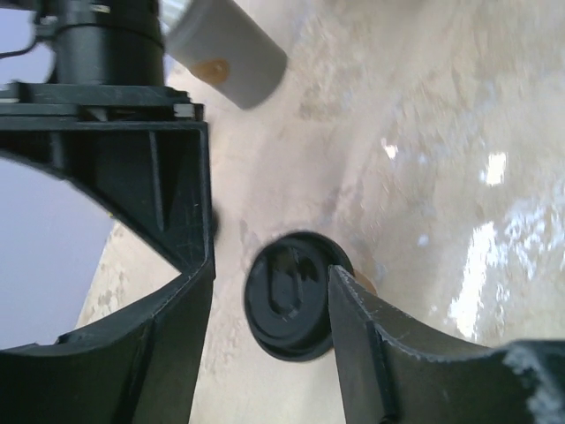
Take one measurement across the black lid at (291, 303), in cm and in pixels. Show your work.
True span: about 8.4 cm
Edge pixels: (277, 357), (311, 233)
Span in pixels = sqrt((311 - 277)^2 + (357 - 233)^2) = 129 px
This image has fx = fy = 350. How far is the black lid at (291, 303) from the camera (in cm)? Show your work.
Distance = focal length * true span / span in pixels = 350 * 8.4 / 129 = 22.8 cm
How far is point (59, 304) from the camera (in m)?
0.617
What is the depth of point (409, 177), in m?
0.319
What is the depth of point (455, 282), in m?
0.268
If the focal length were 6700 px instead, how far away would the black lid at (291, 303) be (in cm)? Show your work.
Distance = focal length * true span / span in pixels = 6700 * 8.4 / 129 = 436.3 cm
